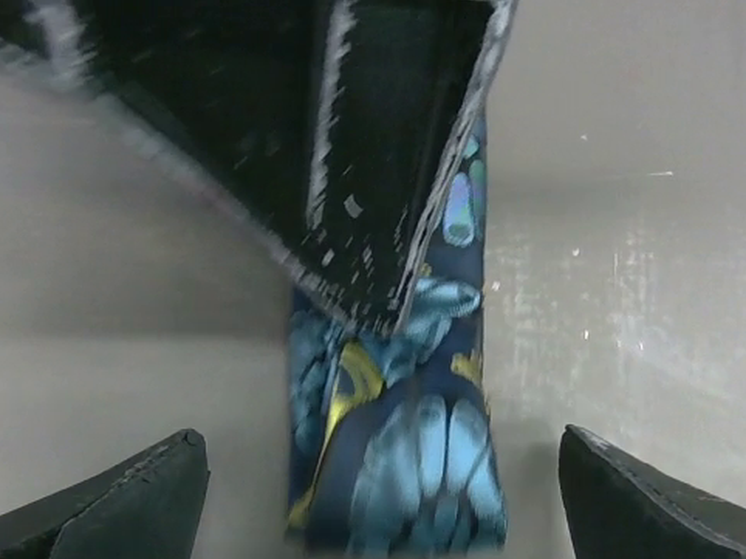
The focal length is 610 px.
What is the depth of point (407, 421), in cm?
12.9
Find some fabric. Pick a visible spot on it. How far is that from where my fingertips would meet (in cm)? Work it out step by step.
Where the fingertips would meet: at (380, 444), depth ≈ 14.9 cm
Fabric: at (393, 474), depth ≈ 12.6 cm
Ahead = object depth - fingertip depth = 12.6 - 14.9 = -2.3 cm
Right of the fingertips ≈ 0.3 cm
Down from the fingertips ≈ 0.3 cm
Distance = √(ahead² + right² + down²) = √((-2.3)² + 0.3² + 0.3²) = 2.3 cm
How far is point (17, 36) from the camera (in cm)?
8.1
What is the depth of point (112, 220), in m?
0.162
